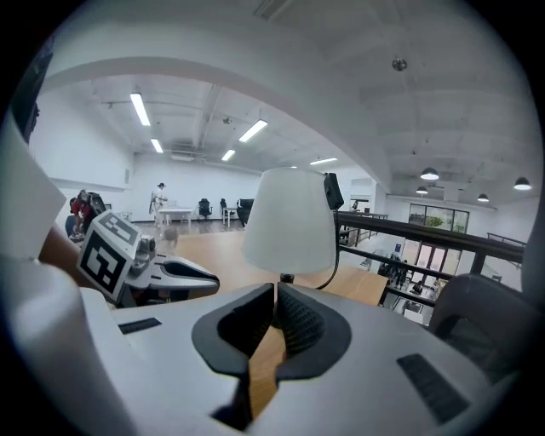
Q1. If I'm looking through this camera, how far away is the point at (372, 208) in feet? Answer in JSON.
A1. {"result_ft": 15.7}

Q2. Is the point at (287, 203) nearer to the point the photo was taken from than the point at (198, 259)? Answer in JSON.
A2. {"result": true}

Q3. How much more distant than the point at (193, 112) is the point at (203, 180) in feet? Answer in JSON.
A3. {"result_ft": 8.9}

